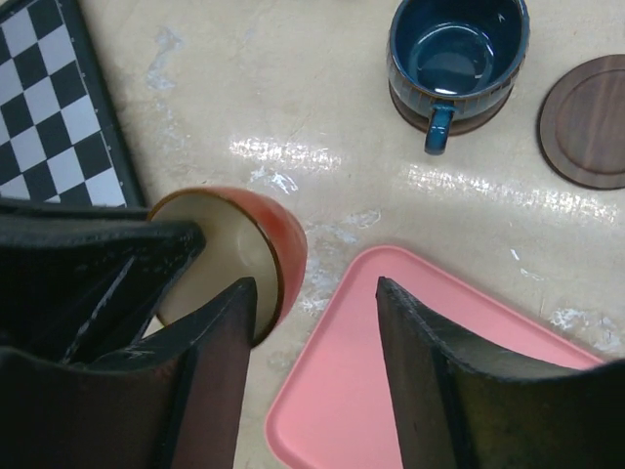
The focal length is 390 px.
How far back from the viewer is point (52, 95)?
366 mm

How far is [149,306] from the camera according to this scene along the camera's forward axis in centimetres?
14.2

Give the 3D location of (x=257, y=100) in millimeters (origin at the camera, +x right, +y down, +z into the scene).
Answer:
(-55, -122, 333)

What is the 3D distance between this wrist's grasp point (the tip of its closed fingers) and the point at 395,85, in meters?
0.17

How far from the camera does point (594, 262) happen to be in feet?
0.90

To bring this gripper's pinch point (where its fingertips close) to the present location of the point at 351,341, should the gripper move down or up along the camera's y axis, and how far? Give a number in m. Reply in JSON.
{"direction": "down", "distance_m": 0.068}

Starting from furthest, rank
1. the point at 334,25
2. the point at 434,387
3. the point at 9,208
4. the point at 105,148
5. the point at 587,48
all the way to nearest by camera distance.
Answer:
the point at 105,148 > the point at 334,25 > the point at 587,48 > the point at 9,208 > the point at 434,387

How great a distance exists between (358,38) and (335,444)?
13.49 inches

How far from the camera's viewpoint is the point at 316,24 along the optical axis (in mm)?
313

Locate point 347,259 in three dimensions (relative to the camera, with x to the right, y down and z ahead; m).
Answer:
(0.022, 0.016, 0.323)

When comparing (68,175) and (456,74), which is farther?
(68,175)

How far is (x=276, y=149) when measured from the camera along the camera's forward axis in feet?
1.09

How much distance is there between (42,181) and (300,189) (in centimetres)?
26.4

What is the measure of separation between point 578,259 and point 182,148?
1.119 ft

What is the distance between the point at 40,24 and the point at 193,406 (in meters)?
0.45

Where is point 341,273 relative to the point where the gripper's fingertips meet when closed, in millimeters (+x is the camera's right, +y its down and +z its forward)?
(19, 10, 176)

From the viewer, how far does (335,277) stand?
327 mm

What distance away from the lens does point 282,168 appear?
1.088ft

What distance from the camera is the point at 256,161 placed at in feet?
1.11

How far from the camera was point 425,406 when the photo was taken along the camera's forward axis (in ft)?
0.27

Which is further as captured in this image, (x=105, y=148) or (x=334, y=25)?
(x=105, y=148)

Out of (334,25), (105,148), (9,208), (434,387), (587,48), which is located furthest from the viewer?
(105,148)

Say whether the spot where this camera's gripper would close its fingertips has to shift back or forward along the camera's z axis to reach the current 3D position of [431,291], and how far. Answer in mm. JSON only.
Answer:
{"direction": "forward", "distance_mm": 154}

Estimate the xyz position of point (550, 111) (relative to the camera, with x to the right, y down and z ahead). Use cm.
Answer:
(16.2, -9.1, 26.8)

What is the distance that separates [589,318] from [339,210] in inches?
7.98

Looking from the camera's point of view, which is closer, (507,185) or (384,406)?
(507,185)

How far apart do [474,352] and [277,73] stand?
306 mm
